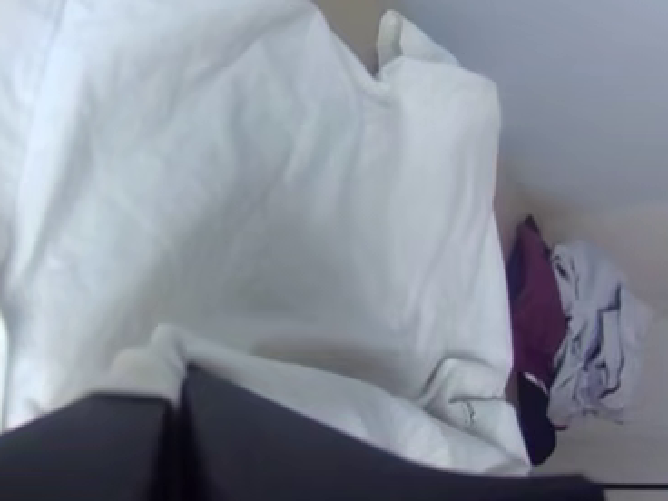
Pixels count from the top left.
<question>Tell me the distance between the spot at (585, 280) and the spot at (667, 422).
A. 142.3 centimeters B. 93.7 centimeters C. 216.2 centimeters D. 328.4 centimeters</question>
<answer>A. 142.3 centimeters</answer>
<question>I need to know: is the spot at (342, 98) nearer the camera than the spot at (420, 153) is?
A. No B. Yes</question>
<answer>B. Yes</answer>
<question>In this picture, how far from the camera is the spot at (585, 280)?
A. 78.2 centimeters B. 134.2 centimeters</question>
<answer>A. 78.2 centimeters</answer>
<question>Can you tell how far the spot at (440, 193) is from the camera?
A. 44.3 centimeters B. 151.6 centimeters C. 82.0 centimeters D. 24.0 centimeters</question>
<answer>A. 44.3 centimeters</answer>
